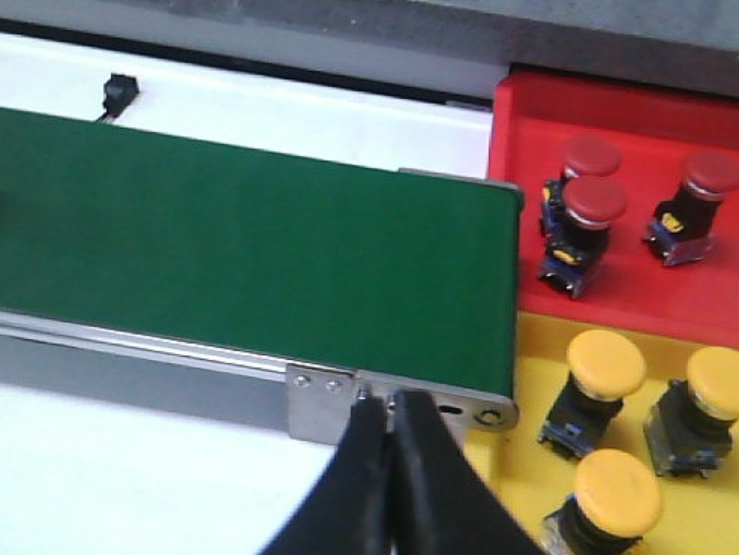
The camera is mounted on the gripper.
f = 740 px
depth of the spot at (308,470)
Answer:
approximately 39.8 cm
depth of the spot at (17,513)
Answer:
approximately 37.5 cm
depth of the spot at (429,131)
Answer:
approximately 60.1 cm
